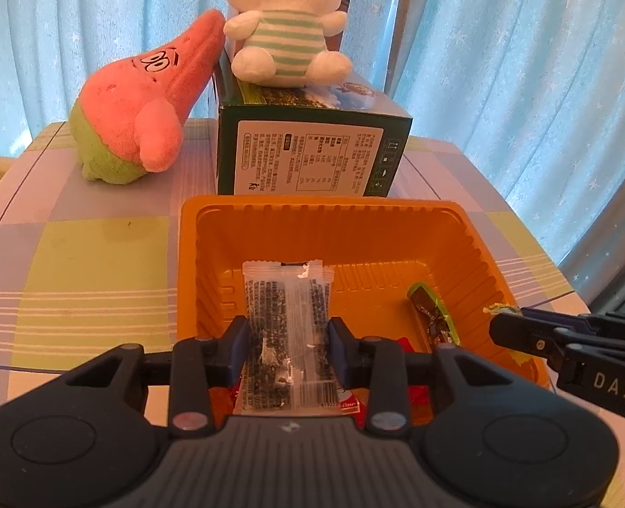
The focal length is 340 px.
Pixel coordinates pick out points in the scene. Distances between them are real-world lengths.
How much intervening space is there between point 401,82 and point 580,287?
1.035 metres

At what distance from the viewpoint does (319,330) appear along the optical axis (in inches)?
5.91

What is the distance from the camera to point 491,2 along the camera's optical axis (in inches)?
17.62

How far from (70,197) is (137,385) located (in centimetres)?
35.4

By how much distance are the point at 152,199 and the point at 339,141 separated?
21.4 centimetres

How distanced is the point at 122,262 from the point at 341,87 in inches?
11.75

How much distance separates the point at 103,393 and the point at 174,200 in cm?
32.3

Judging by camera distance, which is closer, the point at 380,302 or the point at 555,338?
the point at 555,338

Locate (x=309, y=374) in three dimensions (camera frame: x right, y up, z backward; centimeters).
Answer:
(-0.1, -5.2, -14.0)

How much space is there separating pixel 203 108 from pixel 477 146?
59.5 cm

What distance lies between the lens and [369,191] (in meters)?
0.389

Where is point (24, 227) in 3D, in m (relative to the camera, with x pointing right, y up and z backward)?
(-0.317, 0.027, -0.274)

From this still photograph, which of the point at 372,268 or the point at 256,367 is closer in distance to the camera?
the point at 256,367

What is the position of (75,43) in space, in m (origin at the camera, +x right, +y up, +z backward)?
(-0.490, 0.440, -0.475)

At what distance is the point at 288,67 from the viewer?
0.280 m

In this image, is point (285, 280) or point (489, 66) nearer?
point (285, 280)

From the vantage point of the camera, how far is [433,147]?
23.53 inches

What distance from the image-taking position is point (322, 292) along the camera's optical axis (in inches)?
6.35

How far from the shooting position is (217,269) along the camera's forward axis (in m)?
0.283

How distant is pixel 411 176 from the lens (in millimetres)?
498

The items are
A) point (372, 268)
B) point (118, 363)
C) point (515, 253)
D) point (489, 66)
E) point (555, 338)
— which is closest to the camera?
point (118, 363)

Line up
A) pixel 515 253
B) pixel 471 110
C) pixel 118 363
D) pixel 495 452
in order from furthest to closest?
pixel 471 110, pixel 515 253, pixel 118 363, pixel 495 452

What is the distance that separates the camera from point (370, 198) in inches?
11.79
